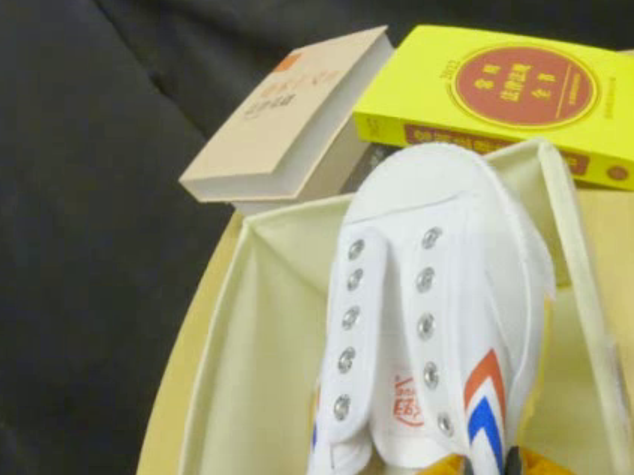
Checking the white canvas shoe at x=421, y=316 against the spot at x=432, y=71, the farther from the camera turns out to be the spot at x=432, y=71.
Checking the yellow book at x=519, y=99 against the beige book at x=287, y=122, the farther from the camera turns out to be the beige book.
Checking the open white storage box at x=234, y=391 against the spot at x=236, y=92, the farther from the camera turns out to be the spot at x=236, y=92.
